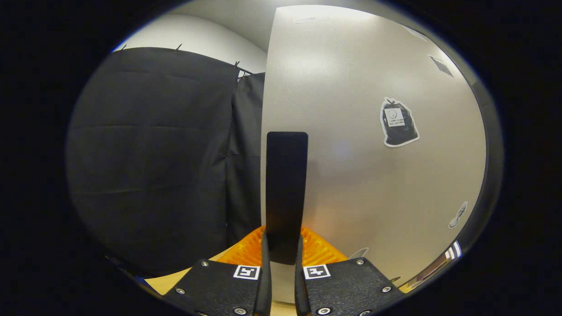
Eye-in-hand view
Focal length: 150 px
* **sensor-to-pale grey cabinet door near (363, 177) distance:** 13.1 centimetres.
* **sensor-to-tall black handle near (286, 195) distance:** 11.3 centimetres.
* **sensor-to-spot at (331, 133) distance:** 14.2 centimetres.
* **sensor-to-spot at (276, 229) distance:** 11.6 centimetres.
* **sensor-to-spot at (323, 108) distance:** 14.3 centimetres.
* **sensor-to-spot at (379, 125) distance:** 12.2 centimetres.
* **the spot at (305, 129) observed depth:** 15.1 centimetres.
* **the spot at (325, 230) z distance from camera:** 14.7 centimetres.
